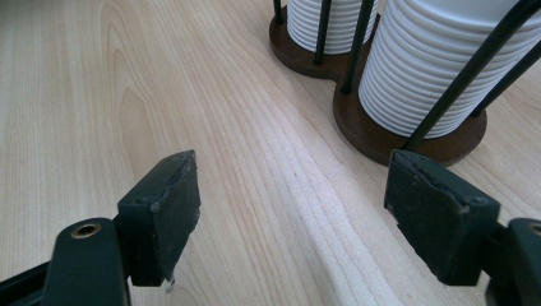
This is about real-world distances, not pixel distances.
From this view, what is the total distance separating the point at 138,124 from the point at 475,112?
0.252 m

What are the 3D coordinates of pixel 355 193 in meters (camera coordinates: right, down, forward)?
(0.057, 0.027, 0.184)

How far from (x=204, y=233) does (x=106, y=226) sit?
0.114 meters

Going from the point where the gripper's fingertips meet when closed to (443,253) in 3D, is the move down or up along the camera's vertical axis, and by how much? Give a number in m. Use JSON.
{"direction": "down", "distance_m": 0.019}

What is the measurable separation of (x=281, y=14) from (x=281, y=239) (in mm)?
199

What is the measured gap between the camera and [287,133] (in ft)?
0.693

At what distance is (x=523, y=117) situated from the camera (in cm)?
20.7

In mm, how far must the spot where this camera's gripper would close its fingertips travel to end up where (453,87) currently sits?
85

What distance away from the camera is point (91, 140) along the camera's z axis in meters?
0.218

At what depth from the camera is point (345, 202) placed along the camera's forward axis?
181mm

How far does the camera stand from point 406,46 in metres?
0.144

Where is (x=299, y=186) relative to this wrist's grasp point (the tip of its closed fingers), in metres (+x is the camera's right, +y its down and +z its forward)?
(0.011, 0.016, 0.076)

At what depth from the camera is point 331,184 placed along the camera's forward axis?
18.8 cm

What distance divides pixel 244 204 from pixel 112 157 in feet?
0.358

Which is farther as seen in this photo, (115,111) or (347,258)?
(115,111)

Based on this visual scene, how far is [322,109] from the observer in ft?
0.726

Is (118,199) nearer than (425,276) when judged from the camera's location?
No

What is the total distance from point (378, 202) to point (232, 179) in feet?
0.322

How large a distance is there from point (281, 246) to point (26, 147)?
215 millimetres

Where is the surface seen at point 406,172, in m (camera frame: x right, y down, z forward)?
(0.042, 0.006, 0.086)

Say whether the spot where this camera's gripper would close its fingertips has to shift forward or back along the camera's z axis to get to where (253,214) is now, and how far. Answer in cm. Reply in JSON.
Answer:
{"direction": "forward", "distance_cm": 6.8}

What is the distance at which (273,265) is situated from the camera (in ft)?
0.536

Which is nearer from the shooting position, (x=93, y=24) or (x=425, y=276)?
(x=425, y=276)

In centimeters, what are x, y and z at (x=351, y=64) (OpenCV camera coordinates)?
(5.6, -6.1, 19.1)

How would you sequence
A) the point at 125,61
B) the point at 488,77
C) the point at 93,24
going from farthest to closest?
the point at 93,24 → the point at 125,61 → the point at 488,77

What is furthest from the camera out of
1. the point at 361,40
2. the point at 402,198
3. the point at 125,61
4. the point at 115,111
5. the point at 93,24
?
the point at 93,24

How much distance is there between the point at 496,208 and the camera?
0.063m
